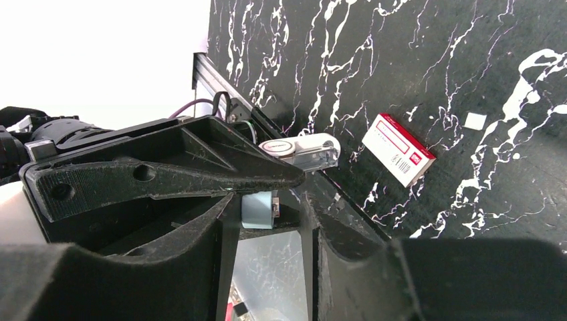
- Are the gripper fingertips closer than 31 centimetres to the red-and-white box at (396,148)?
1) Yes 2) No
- 1) Yes
